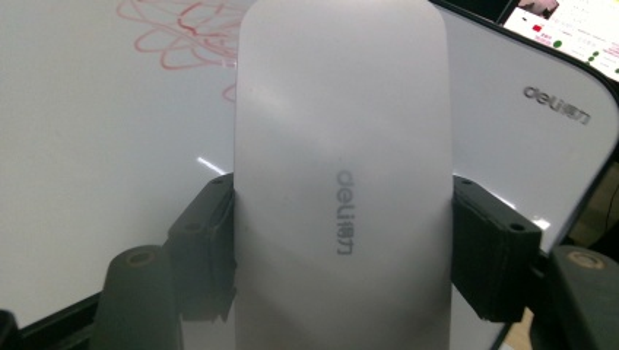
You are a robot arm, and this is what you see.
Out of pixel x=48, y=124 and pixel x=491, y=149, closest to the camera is pixel x=491, y=149.
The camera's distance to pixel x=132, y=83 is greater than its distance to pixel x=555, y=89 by 1.6in.
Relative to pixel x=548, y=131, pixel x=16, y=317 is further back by 1.3in.
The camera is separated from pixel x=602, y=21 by 49.3in.
